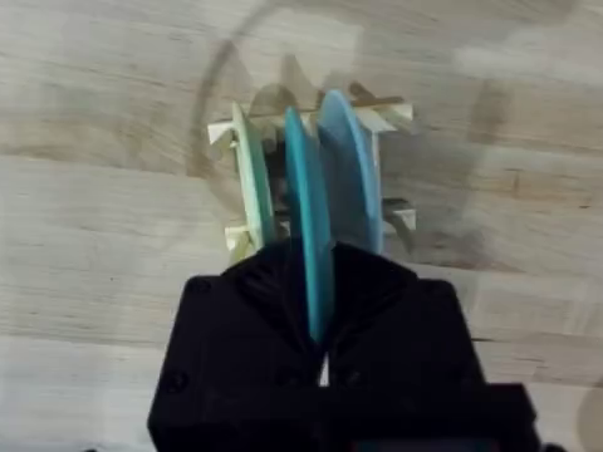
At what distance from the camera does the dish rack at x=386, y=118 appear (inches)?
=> 11.1 in, roughly.
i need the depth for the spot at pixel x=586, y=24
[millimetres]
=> Approximately 275 mm.
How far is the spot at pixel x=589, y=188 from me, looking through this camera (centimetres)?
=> 31.0 cm from the camera.
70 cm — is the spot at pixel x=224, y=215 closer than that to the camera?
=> yep
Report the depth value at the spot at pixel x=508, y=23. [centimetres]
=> 27.5 cm from the camera.
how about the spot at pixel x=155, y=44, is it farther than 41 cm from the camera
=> nope
